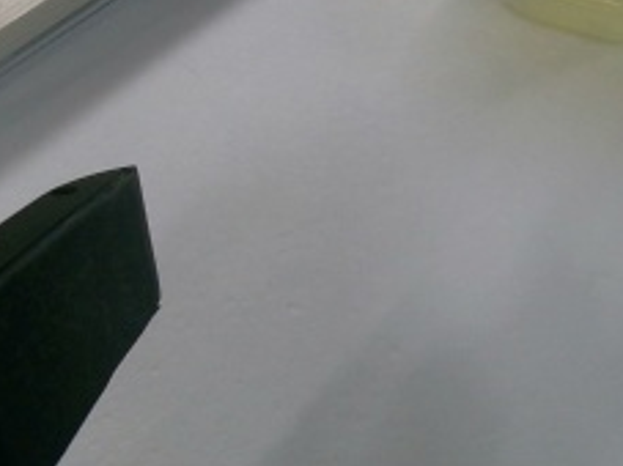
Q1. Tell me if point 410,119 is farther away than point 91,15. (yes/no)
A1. no

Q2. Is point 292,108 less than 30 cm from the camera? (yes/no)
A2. yes

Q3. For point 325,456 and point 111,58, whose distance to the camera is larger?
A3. point 111,58

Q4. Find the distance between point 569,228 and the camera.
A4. 15.0 cm

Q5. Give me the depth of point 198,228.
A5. 17.4 cm

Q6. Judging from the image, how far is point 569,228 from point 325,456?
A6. 8.3 cm

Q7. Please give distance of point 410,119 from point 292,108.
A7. 3.8 cm

